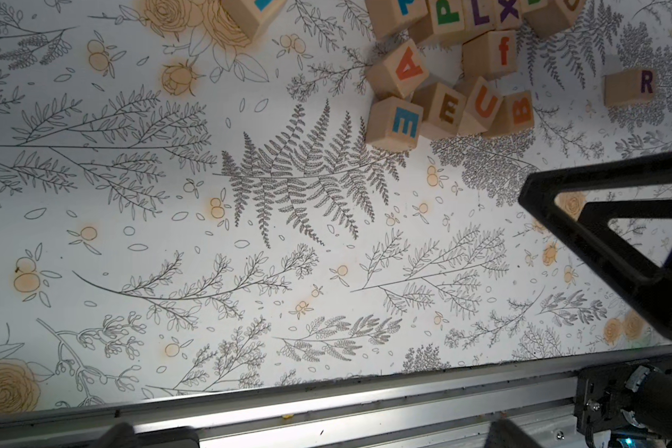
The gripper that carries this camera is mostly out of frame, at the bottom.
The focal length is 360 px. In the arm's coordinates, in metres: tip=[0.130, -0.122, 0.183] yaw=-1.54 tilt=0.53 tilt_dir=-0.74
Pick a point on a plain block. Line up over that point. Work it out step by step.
Plain block: at (552, 18)
Where the gripper would land: (215, 286)
Gap right in the picture ~ 0.291 m
Gap up in the picture ~ 0.203 m
Picture right, in the arm's axes = (cos(yaw), sin(yaw)) = (cos(-1.54), sin(-1.54)) = (0.031, -1.000)
Picture up, in the arm's axes = (-sin(yaw), cos(yaw)) = (1.000, 0.031)
Move = gap right * picture right + gap up * picture up = 0.291 * (0.031, -1.000) + 0.203 * (1.000, 0.031) = (0.212, -0.285) m
Target = tip + move = (0.130, -0.122) + (0.212, -0.285) = (0.342, -0.407) m
Distance to move = sqrt(0.212**2 + (-0.285)**2) = 0.355 m
Lined up already (within 0.02 m)? 0.355 >= 0.02, so no
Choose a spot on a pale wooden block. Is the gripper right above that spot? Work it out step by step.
Pale wooden block: at (393, 127)
Where the gripper would land: (215, 286)
Gap right in the picture ~ 0.123 m
Gap up in the picture ~ 0.105 m
Picture right, in the arm's axes = (cos(yaw), sin(yaw)) = (cos(-1.54), sin(-1.54)) = (0.031, -1.000)
Picture up, in the arm's axes = (-sin(yaw), cos(yaw)) = (1.000, 0.031)
Move = gap right * picture right + gap up * picture up = 0.123 * (0.031, -1.000) + 0.105 * (1.000, 0.031) = (0.109, -0.120) m
Target = tip + move = (0.130, -0.122) + (0.109, -0.120) = (0.239, -0.242) m
Distance to move = sqrt(0.109**2 + (-0.120)**2) = 0.162 m
Lined up (within 0.02 m)? 0.162 >= 0.02, so no
